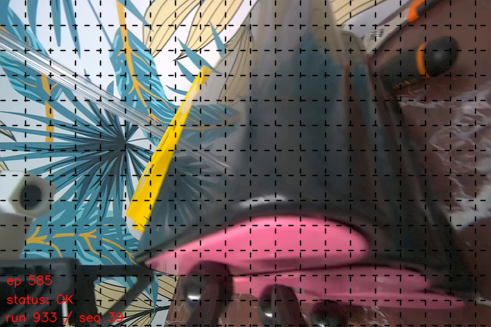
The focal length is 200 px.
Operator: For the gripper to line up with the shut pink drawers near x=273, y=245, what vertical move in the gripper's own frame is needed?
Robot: The vertical component of the shut pink drawers near x=273, y=245's offset from the gripper axis, in the wrist image, is 3.1 cm up.
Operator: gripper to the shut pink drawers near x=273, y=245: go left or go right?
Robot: The side of the gripper that the shut pink drawers near x=273, y=245 is on is the right.
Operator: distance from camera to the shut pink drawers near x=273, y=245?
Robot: Judging by eye, the shut pink drawers near x=273, y=245 are 8.0 cm from the camera.
